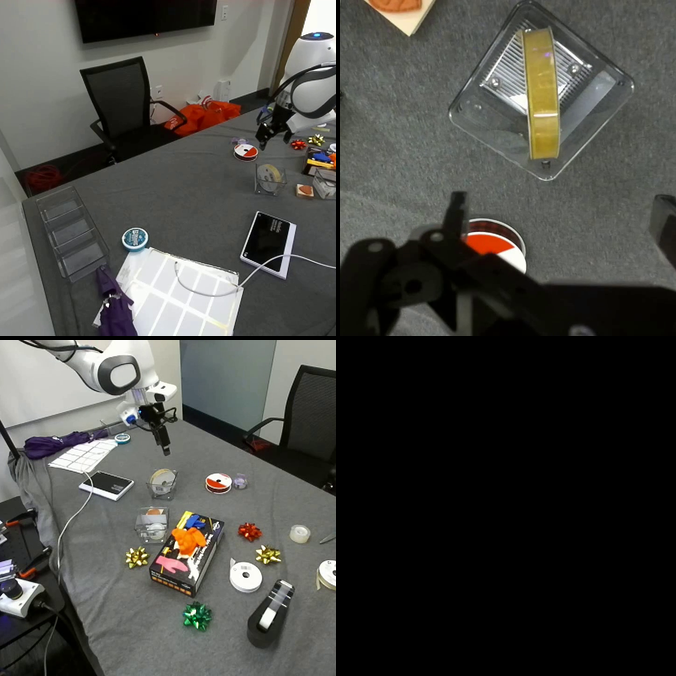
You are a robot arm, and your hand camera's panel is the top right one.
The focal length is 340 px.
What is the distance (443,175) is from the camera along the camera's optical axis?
0.374m

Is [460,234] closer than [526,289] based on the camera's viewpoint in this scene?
No

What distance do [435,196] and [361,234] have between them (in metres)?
0.115

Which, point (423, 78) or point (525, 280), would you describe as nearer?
point (525, 280)

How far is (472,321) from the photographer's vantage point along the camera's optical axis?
0.099m

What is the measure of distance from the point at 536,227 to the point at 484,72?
18.7 cm

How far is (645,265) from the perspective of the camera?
16.32 inches

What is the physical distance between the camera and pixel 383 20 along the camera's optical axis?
299mm

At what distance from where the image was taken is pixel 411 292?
0.113 meters

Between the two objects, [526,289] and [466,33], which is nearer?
[526,289]

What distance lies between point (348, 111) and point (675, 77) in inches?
12.26

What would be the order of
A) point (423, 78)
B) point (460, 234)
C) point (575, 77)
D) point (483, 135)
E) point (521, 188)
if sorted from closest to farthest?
point (460, 234) < point (575, 77) < point (423, 78) < point (483, 135) < point (521, 188)

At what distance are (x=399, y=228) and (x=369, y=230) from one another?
0.038 metres

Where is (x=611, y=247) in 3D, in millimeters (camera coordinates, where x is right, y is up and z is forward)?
(121, -94, 406)

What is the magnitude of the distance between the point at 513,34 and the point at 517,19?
0.012 m

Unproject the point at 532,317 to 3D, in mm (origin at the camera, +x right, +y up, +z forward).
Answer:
(5, -33, 75)

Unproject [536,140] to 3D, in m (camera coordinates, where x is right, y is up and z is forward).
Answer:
(0.019, 0.019, 0.232)

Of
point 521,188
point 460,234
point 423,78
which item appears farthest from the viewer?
point 521,188

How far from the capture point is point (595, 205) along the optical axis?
14.89 inches

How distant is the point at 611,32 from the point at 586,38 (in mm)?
20

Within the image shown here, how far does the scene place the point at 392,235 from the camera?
420 millimetres

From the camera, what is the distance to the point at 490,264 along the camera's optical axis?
9.6 centimetres

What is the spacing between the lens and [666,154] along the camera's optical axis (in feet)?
1.121
